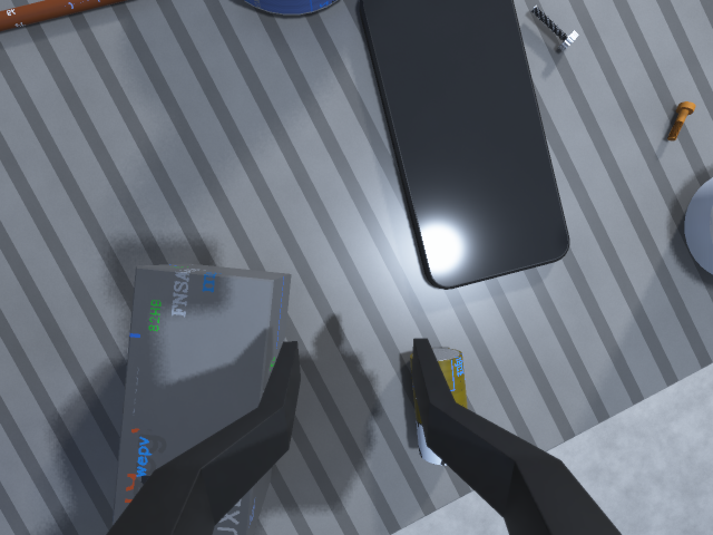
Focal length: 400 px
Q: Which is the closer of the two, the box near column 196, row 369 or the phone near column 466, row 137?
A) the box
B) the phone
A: A)
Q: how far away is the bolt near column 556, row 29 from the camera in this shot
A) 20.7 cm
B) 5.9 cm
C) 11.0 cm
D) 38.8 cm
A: A)
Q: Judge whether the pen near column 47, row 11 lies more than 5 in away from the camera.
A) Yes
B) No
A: A)
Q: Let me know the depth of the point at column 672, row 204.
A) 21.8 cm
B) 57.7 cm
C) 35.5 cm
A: A)
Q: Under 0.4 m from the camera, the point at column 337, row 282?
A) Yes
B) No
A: A)
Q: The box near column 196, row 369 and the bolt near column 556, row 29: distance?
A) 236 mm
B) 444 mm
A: A)
